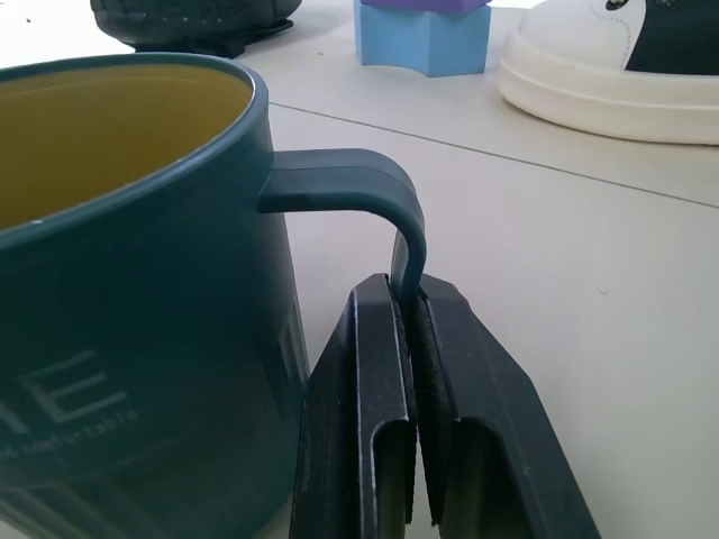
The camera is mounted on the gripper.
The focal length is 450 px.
The z-distance from the camera to the spot at (353, 298) is 8.0 centimeters.
The z-distance from the camera to the spot at (373, 285) is 8.3 centimeters.
The z-distance from the camera to the spot at (556, 60) is 25.2 centimeters.
